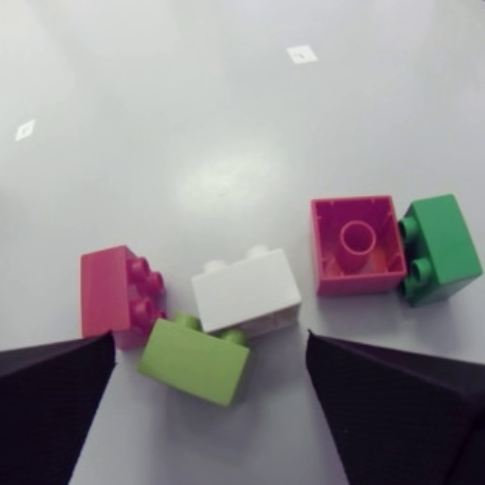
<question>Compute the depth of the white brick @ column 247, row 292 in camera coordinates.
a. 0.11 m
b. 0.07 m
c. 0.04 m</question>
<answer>a</answer>
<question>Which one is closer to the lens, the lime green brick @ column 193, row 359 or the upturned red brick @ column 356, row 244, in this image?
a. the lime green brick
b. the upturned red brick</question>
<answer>a</answer>
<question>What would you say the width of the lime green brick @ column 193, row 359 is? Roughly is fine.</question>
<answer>0.02 m</answer>
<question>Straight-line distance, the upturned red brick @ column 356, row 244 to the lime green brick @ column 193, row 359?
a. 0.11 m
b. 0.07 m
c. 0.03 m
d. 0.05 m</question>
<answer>b</answer>
